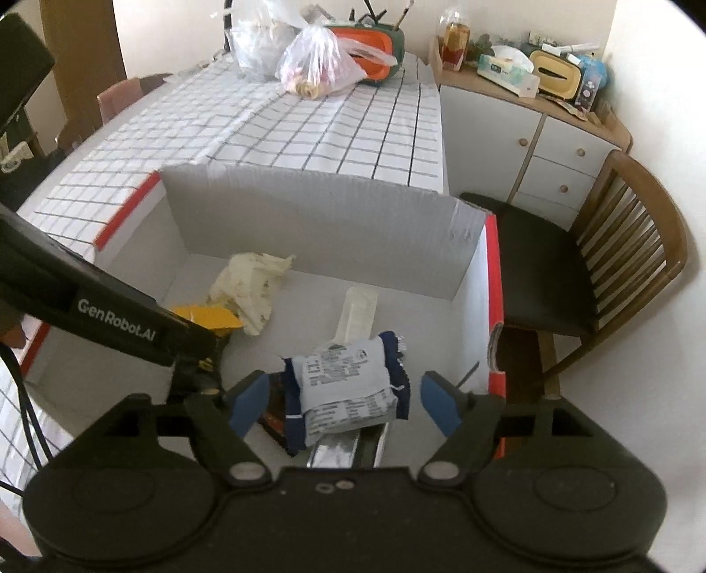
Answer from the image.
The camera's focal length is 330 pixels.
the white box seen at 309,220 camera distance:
255 mm
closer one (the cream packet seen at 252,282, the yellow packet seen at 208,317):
The yellow packet
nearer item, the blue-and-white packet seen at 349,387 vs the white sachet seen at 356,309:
The blue-and-white packet
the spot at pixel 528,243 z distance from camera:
814 mm
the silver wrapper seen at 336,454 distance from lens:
193 mm
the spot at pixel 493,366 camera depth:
153 mm
